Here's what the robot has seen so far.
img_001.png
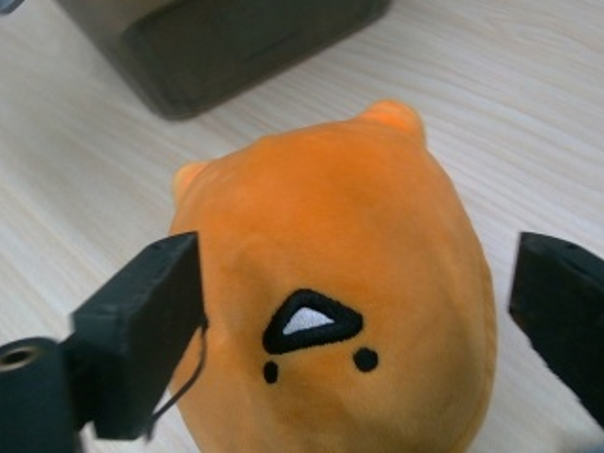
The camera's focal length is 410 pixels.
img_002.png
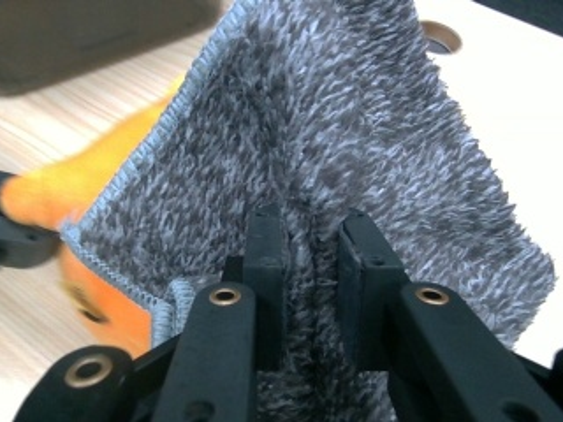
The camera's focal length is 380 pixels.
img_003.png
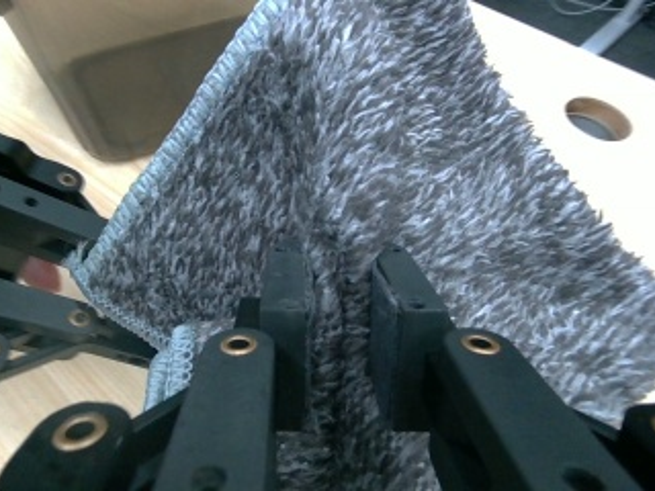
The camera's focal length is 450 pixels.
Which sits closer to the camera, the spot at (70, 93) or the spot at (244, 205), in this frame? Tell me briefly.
The spot at (244, 205) is closer to the camera.
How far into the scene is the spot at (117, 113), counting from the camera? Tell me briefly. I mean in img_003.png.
Approximately 0.247 m.
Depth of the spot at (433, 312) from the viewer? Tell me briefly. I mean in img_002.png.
About 0.066 m from the camera.
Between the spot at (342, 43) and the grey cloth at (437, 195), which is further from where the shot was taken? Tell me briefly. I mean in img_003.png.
That would be the grey cloth at (437, 195).
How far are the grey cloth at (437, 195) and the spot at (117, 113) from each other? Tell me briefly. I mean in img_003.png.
Close to 0.204 m.
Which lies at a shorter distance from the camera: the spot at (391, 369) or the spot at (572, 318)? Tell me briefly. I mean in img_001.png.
the spot at (572, 318)
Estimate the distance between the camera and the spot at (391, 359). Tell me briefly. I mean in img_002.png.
I'd estimate 0.076 m.
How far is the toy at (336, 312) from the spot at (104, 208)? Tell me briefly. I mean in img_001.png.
That's roughly 0.206 m.
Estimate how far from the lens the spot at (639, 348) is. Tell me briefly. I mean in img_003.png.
The camera is 0.139 m from the spot at (639, 348).
